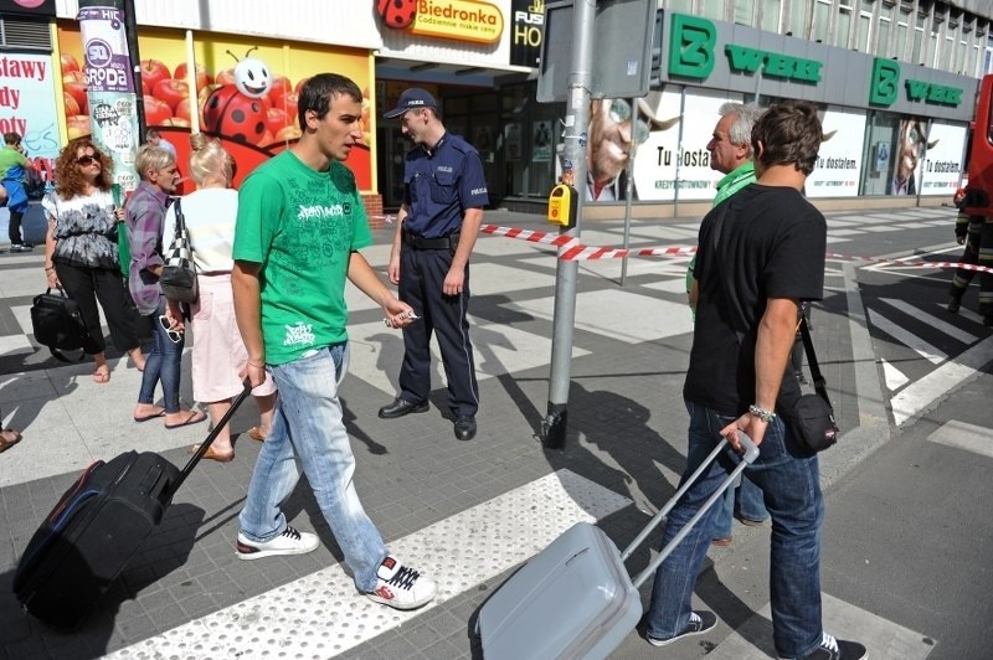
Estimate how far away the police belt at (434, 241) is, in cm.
466.8
